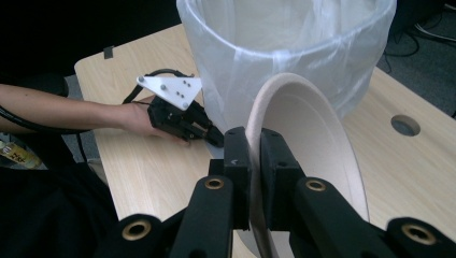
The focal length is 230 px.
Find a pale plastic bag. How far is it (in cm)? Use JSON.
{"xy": [271, 27], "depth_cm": 38.5}
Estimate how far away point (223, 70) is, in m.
0.22
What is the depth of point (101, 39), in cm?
118.3
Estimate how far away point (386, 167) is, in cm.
38.7
